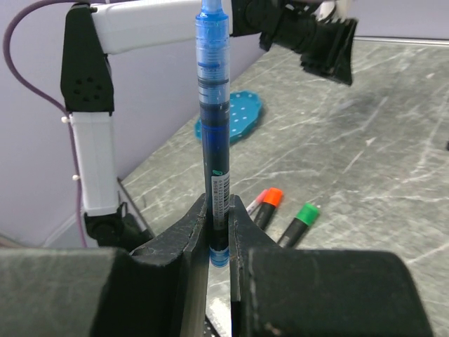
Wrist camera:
Prompt: Is more or less of the green pen cap at [309, 212] found on the photo's right half than on its left half?
Response: more

Prompt: If the arm must approach the thin blue pen at [212, 21] from the side without crossing over the green pen cap at [309, 212] in the image, should it come from the left or right?
Response: left

Prompt: To slide the thin blue pen at [212, 21] horizontally in the image until it touches the green marker at [298, 227], which way does the thin blue pen at [212, 21] move, left or right?
Response: right

Prompt: Which of the green marker at [298, 227] or the thin blue pen at [212, 21] has the larger y coordinate if y increases downward in the image?
Response: the green marker

Prompt: By the rule that equal-sized things look smaller with distance, which of two equal-sized objects at these positions would seem smallest, the green marker at [298, 227] or the thin blue pen at [212, 21]?
Response: the green marker

